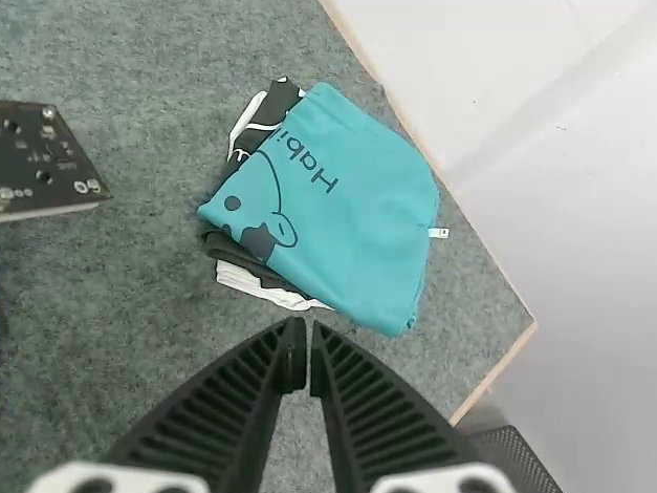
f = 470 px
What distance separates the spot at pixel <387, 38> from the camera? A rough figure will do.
Close to 51 centimeters.
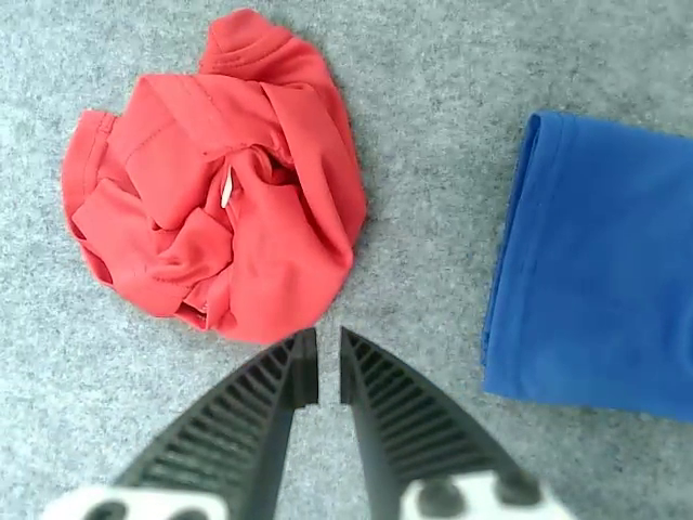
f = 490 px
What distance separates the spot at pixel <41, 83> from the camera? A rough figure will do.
Close to 28 centimeters.
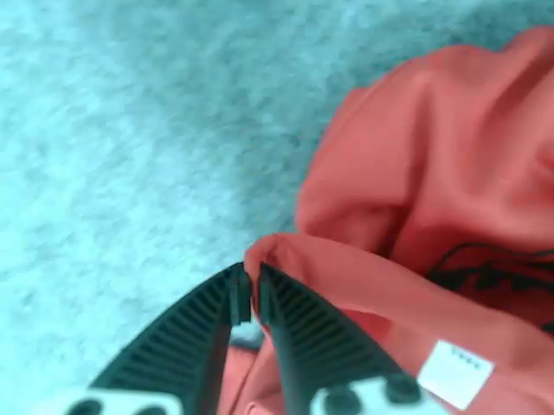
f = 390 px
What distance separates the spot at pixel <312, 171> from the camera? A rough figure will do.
Close to 14 centimeters.
